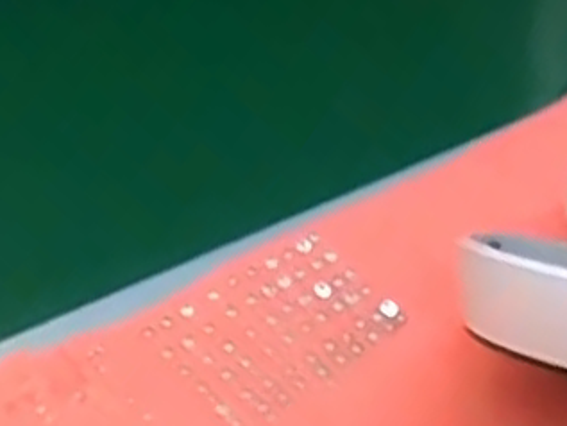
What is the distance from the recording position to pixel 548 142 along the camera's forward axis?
47.7cm

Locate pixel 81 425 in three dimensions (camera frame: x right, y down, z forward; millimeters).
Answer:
(-64, 68, 368)

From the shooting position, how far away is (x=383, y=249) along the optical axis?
42.5 cm

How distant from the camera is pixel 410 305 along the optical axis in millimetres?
407

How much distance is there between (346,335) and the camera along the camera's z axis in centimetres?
39.8

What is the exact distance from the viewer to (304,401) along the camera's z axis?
37.9 centimetres

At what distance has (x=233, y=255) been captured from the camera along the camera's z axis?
0.44 m

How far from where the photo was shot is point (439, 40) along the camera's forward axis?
1211 mm

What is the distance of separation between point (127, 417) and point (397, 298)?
0.11 metres

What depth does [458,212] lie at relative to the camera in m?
0.45

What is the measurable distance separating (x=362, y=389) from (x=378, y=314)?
0.03m

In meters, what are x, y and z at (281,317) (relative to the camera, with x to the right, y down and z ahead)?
(0.000, 0.038, 0.405)

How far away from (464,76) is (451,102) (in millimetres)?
37

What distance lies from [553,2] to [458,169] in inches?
32.02

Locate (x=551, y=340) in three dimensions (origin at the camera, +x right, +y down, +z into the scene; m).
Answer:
(0.074, 0.035, 0.296)

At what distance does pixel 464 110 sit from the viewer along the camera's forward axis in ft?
4.21

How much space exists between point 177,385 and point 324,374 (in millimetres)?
50
